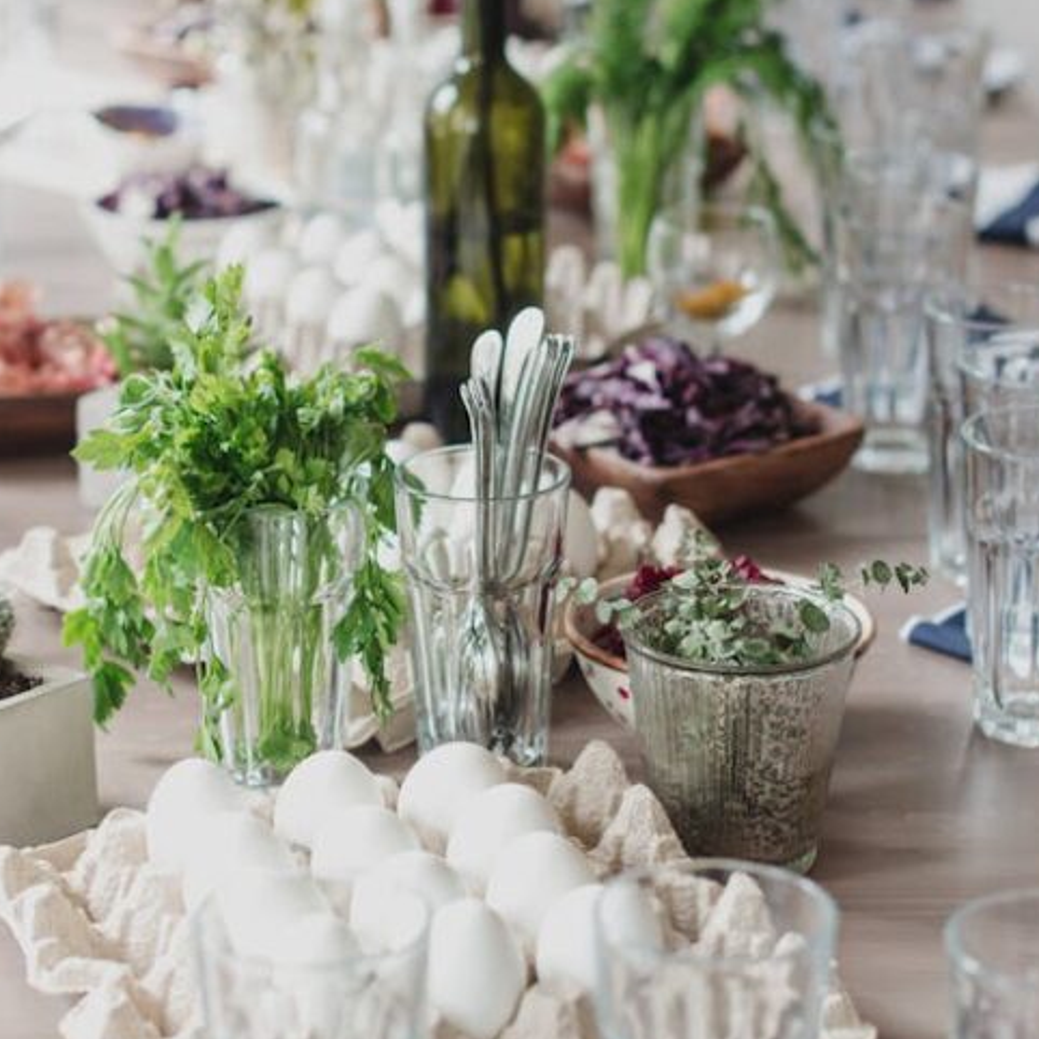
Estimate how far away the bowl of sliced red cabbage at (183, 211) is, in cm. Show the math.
Edges: (95, 234), (273, 199)
Physical size: about 14.9 cm
Size in the image = sqrt((273 - 95)^2 + (234 - 199)^2) = 181 px
Focal length: about 2840 px
Depth = focal length * physical size / size in the image = 2840 * 14.9 / 181 = 233.8 cm
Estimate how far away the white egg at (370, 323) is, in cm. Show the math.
Edges: (328, 323), (404, 323)
Physical size: about 5.3 cm
Size in the image = 404 - 328 = 76 px
Depth = focal length * physical size / size in the image = 2840 * 5.3 / 76 = 198.1 cm
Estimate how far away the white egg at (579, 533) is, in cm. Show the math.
Edges: (578, 492), (578, 578)
Physical size: about 5.1 cm
Size in the image = 578 - 492 = 86 px
Depth = focal length * physical size / size in the image = 2840 * 5.1 / 86 = 168.4 cm
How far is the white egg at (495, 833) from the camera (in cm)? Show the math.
Edges: (449, 864), (541, 795)
Physical size: about 5.2 cm
Size in the image = sqrt((541 - 449)^2 + (864 - 795)^2) = 115 px
Depth = focal length * physical size / size in the image = 2840 * 5.2 / 115 = 128.4 cm
